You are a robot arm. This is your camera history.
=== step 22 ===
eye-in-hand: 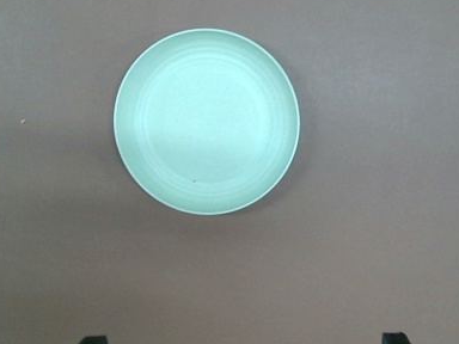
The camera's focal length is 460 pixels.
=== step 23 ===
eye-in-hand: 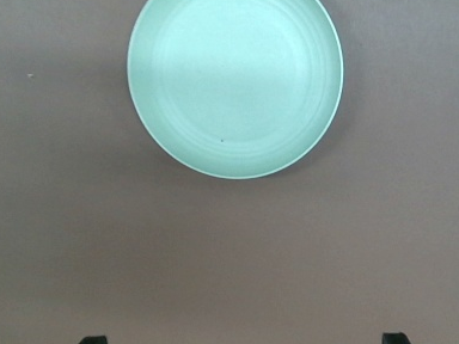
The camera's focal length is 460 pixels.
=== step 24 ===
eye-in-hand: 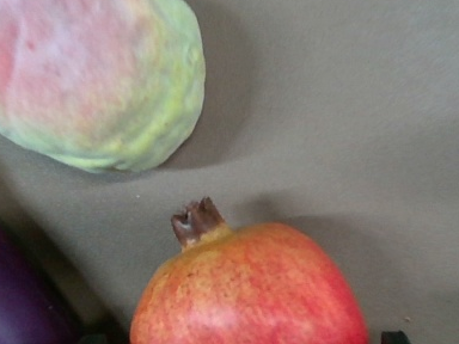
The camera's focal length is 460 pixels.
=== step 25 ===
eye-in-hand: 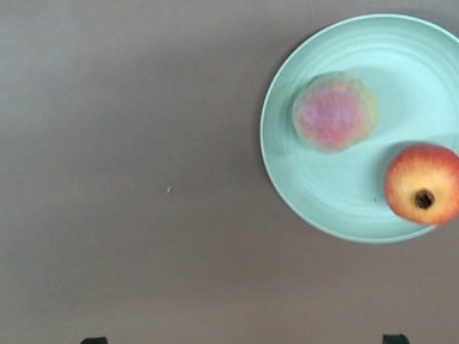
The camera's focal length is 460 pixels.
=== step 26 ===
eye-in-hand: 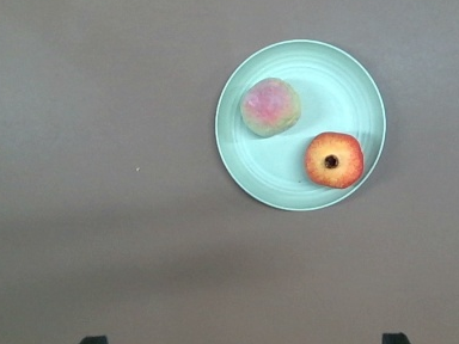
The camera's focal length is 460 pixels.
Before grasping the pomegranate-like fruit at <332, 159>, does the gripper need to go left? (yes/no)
No
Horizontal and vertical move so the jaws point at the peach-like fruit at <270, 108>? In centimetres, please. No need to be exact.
right: 1 / up: 9
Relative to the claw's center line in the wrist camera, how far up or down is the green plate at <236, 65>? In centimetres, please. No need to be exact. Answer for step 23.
up: 14
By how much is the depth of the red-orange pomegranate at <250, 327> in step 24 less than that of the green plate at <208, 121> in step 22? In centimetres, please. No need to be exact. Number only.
46
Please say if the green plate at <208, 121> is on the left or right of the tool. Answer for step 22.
left
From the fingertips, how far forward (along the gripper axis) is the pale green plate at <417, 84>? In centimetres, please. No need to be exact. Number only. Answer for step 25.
29
